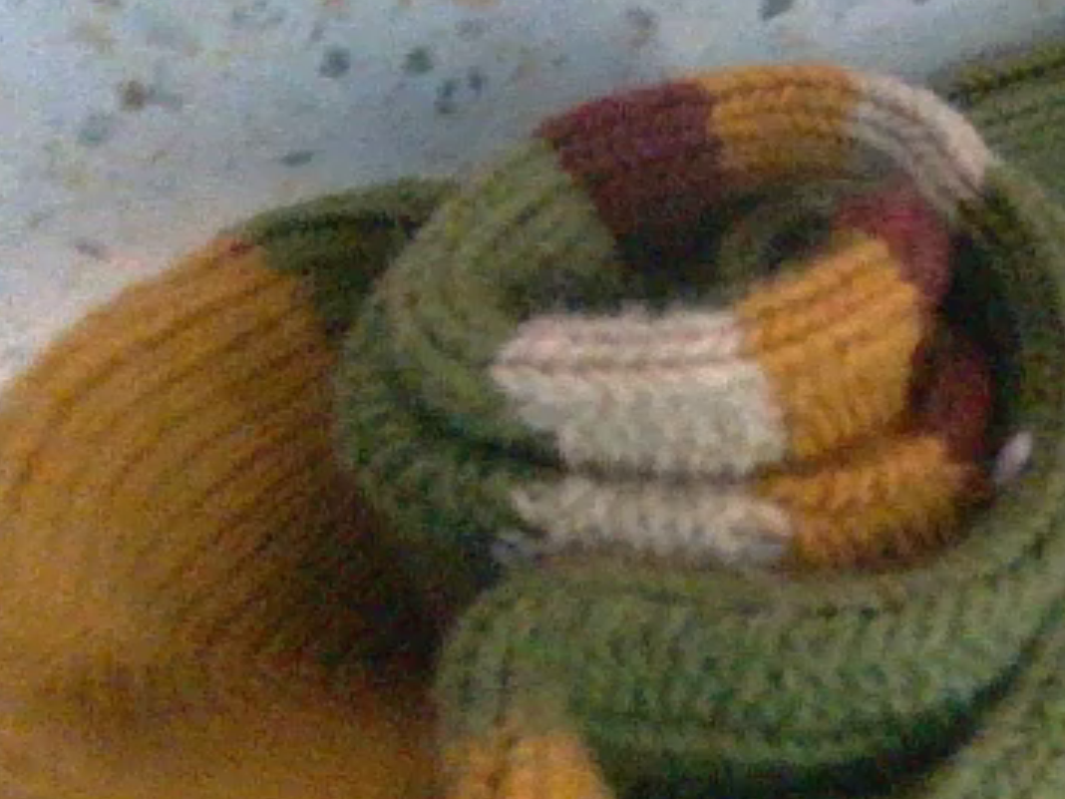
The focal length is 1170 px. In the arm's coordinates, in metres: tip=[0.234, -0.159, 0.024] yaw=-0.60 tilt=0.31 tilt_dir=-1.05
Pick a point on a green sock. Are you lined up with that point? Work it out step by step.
Green sock: at (716, 501)
Spot straight below the gripper: (647, 582)
Offset right in the image ≈ -0.003 m
Offset up in the image ≈ 0.039 m
Image right, in the arm's axes = (cos(yaw), sin(yaw)) = (cos(-0.60), sin(-0.60)) = (0.825, -0.565)
Image up, in the arm's axes = (-sin(yaw), cos(yaw)) = (0.565, 0.825)
Move = offset right × image right + offset up × image up = -0.003 × (0.825, -0.565) + 0.039 × (0.565, 0.825) = (0.020, 0.034) m
New position = tip + move = (0.234, -0.159) + (0.020, 0.034) = (0.254, -0.125) m
Length of the move = √(0.020² + 0.034²) = 0.039 m
Lined up (within 0.02 m)? 0.039 ≥ 0.02, so no
